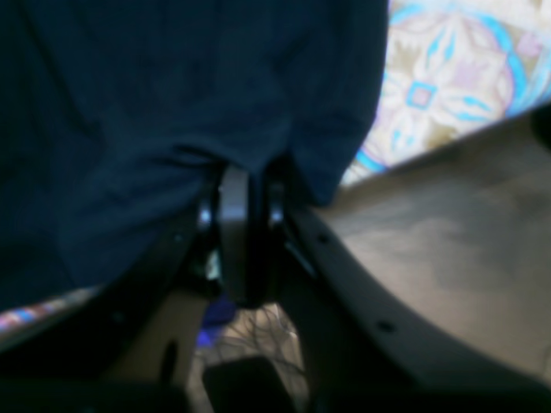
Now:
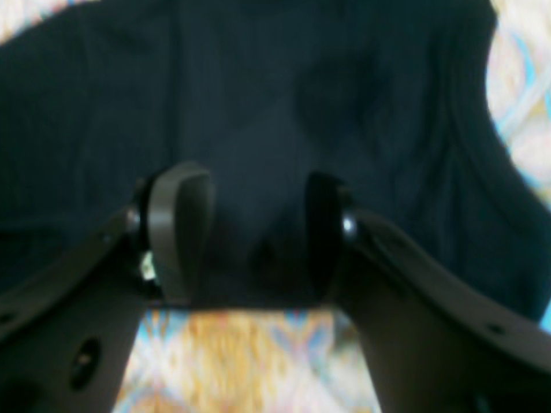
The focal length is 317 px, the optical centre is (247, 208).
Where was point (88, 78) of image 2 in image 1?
out of view
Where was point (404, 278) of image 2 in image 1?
on the gripper
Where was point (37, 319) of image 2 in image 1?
on the gripper
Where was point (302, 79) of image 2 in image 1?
out of view
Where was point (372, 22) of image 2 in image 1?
out of view
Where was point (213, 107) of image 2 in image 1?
out of view
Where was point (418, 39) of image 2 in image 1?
out of view
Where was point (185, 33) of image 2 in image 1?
out of view
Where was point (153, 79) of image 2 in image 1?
out of view
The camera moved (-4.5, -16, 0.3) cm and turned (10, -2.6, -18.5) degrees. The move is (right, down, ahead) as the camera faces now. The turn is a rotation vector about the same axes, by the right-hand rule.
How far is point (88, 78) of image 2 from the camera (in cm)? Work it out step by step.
Match in image 1: out of view, so can't triangulate
Depth ≈ 34.2 cm
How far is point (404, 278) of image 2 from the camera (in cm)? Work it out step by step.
Match in image 1: it moves with the camera, so can't triangulate
Depth ≈ 6.7 cm
